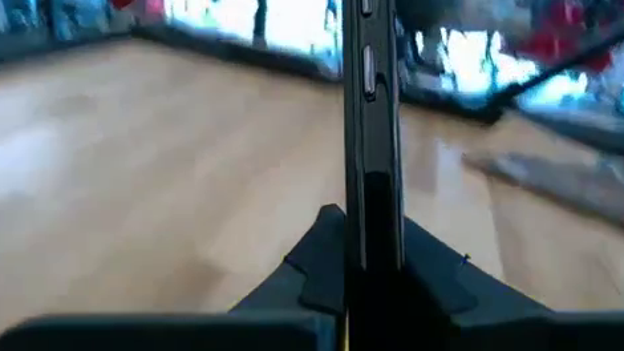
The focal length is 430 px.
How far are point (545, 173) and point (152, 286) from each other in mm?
370

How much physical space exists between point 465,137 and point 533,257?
0.702 ft

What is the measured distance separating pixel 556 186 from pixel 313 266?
15.47 inches

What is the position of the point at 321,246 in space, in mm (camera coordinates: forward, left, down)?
(82, -2, 13)

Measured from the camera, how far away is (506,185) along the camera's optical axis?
0.396 m

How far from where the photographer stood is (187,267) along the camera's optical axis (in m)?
0.244

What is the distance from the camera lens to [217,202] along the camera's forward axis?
1.003 feet

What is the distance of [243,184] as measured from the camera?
33.3 centimetres

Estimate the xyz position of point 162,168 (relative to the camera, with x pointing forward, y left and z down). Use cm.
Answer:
(33.5, 11.5, -0.6)

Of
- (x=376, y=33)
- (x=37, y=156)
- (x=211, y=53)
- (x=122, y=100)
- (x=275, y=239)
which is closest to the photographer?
(x=376, y=33)

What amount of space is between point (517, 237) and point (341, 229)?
0.906ft

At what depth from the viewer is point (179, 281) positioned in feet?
0.771

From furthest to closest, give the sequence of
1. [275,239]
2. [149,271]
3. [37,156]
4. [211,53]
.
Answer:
1. [211,53]
2. [37,156]
3. [275,239]
4. [149,271]

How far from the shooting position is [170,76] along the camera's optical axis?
0.530 meters

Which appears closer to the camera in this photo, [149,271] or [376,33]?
[376,33]

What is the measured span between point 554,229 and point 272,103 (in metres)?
0.316

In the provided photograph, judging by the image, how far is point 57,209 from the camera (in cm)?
27.1

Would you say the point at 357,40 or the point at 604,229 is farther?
the point at 604,229

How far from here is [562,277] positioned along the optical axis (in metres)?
0.285

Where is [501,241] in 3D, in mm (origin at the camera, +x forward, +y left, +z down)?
(314, -140, 48)

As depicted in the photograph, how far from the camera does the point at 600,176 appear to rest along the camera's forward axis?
16.74 inches

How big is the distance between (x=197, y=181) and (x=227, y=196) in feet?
0.098

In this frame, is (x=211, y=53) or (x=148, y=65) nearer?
(x=148, y=65)
